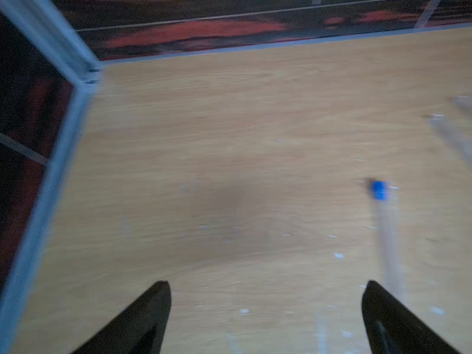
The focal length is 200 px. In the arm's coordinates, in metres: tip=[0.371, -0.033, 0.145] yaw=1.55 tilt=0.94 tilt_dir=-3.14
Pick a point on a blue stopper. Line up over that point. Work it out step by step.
Blue stopper: pixel (380, 193)
Where the gripper would land: (266, 288)
Offset right in the picture ≈ 0.144 m
Offset up in the picture ≈ 0.099 m
Picture right, in the arm's axes = (cos(yaw), sin(yaw)) = (cos(1.55), sin(1.55)) = (0.021, 1.000)
Picture up, in the arm's axes = (-sin(yaw), cos(yaw)) = (-1.000, 0.021)
Move = offset right × picture right + offset up × picture up = 0.144 × (0.021, 1.000) + 0.099 × (-1.000, 0.021) = (-0.096, 0.146) m
Goal = tip + move = (0.371, -0.033) + (-0.096, 0.146) = (0.275, 0.113) m
Distance to move = √((-0.096)² + 0.146²) = 0.175 m
Lined up already (within 0.02 m)? 0.175 ≥ 0.02, so no
